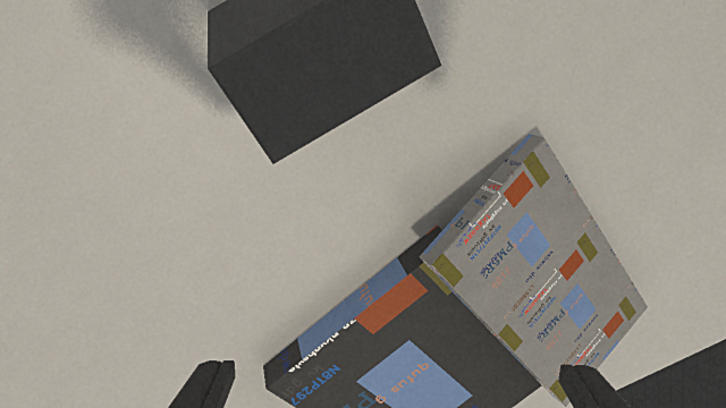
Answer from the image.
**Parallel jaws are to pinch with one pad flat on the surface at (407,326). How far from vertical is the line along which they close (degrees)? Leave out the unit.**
0

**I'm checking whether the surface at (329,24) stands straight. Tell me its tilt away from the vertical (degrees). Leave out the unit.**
90

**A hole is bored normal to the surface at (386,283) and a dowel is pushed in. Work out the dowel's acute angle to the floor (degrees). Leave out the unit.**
1

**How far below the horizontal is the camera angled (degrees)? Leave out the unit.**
58

